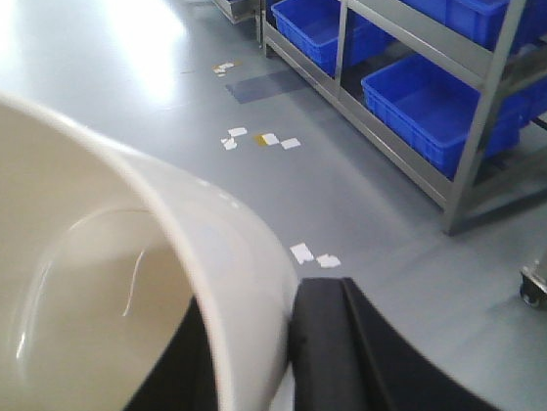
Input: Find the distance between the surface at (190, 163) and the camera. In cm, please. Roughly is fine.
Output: Its depth is about 169 cm.
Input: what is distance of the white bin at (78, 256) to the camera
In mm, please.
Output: The camera is 169 mm from the white bin at (78, 256).
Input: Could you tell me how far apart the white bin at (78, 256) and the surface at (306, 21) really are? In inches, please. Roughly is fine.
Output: That's roughly 80 in.
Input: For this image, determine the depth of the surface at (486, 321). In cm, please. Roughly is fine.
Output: The depth is 123 cm.
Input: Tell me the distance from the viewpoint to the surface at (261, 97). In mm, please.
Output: Approximately 1976 mm.
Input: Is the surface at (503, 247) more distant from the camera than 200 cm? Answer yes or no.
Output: no
